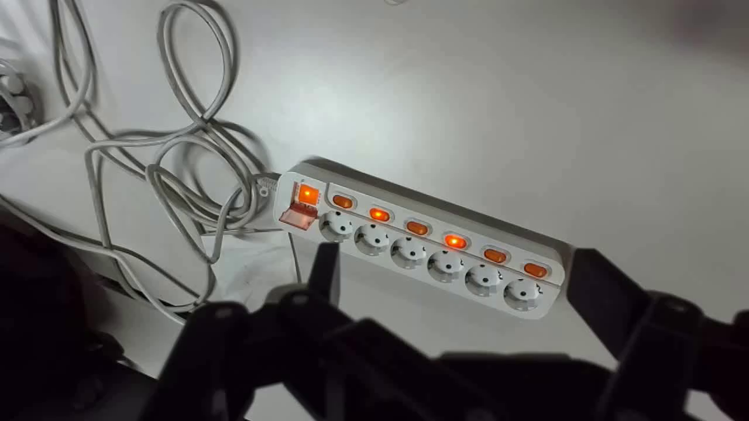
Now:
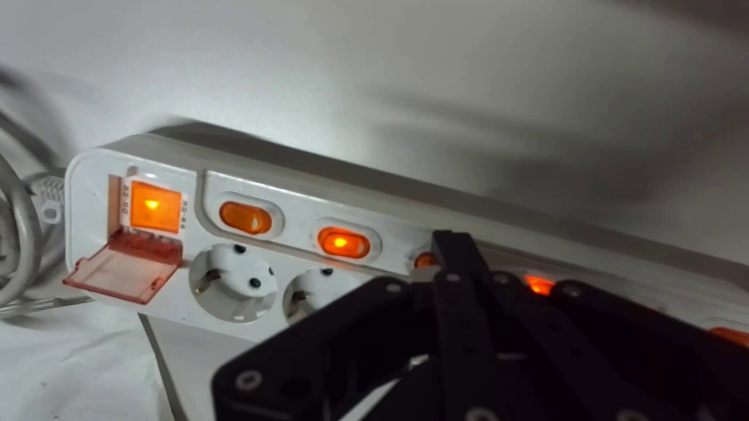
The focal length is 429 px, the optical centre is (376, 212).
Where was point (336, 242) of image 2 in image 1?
[376, 214]
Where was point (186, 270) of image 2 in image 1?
[318, 220]
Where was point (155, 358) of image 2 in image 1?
[294, 260]
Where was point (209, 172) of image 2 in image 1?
[330, 183]
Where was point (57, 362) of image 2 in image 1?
[252, 257]
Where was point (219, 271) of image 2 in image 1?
[328, 222]
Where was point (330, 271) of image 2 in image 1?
[374, 225]
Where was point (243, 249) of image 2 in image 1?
[339, 213]
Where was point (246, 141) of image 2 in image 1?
[344, 168]
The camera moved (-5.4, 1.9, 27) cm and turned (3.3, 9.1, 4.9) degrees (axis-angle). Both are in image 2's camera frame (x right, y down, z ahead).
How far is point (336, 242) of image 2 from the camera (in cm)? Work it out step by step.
Match in image 1: (376, 214)
Lens distortion: small
With the camera's turn undone = (376, 214) rotated by (-3.3, -9.1, -4.9) degrees = (309, 242)
Shift in x = 309 - 336 = -27 px
Pixels from centre = 309 - 376 = -67 px
Depth = (focal length * move right - pixels from centre * move ahead) / shift = (429 * (-5.4) - (-67) * 27) / (-27) = (-2316.6 - (-1809)) / (-27) = -507.6 / (-27) = 18.8 cm
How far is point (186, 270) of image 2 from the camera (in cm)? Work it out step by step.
Match in image 1: (318, 220)
Lens distortion: small
With the camera's turn undone = (318, 220) rotated by (-3.3, -9.1, -4.9) degrees = (248, 254)
Shift in x = 248 - 186 = 62 px
Pixels from centre = 248 - 376 = -128 px
Depth = (focal length * move right - pixels from centre * move ahead) / shift = (429 * (-5.4) - (-128) * 27) / 62 = (-2316.6 - (-3456)) / 62 = 1139.4 / 62 = 18.4 cm
